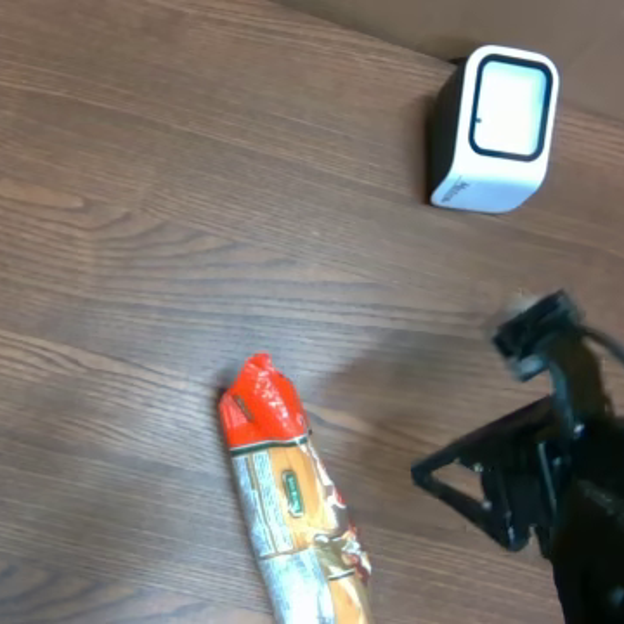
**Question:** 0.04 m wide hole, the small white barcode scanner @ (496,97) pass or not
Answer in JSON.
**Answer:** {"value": false}

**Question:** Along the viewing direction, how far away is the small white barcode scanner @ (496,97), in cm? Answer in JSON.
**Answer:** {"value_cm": 47.4}

